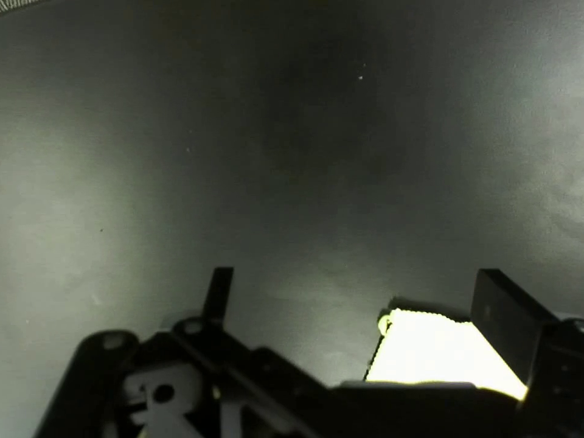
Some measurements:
Question: Guess how far the point at 257,219 is from the lens. I need it in inches.
Answer: 9.2

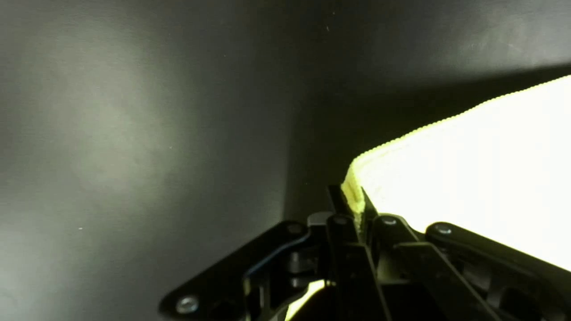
Question: Guess how far the point at 269,182 is from the lens. I need it in inches.
Answer: 10.2

